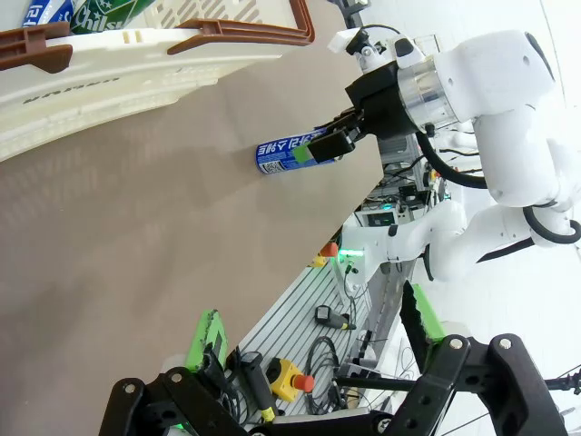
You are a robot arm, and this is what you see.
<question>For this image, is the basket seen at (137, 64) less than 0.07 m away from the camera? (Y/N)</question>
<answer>N</answer>
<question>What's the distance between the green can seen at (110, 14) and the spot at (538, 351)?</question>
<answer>3.350 m</answer>
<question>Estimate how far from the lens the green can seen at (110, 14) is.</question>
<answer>0.212 m</answer>
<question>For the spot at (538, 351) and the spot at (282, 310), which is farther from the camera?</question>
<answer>The spot at (538, 351)</answer>
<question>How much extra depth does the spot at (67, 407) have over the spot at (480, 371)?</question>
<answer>0.146 m</answer>
